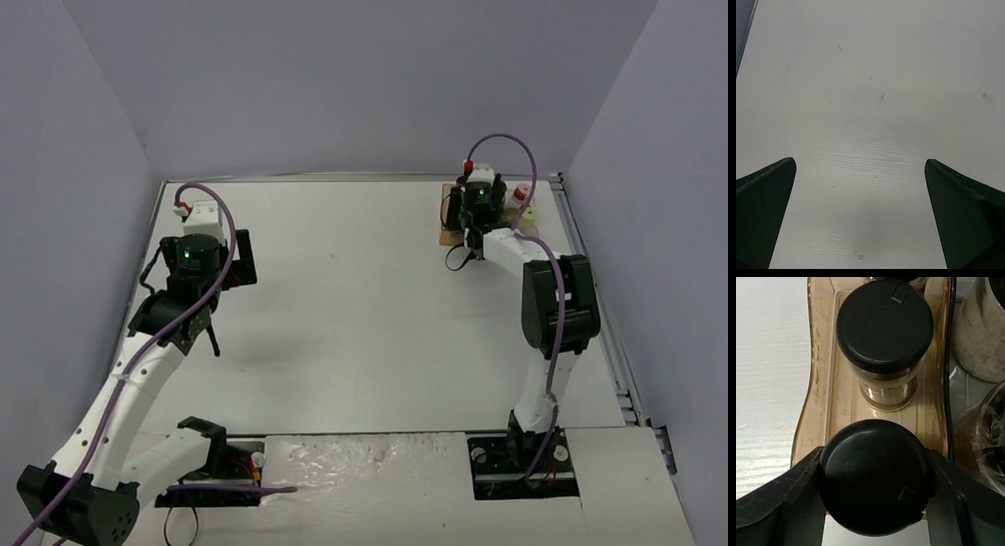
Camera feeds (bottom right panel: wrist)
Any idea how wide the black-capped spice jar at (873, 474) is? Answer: Approx. 42 millimetres
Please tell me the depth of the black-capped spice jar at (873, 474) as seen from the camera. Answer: Approx. 119 millimetres
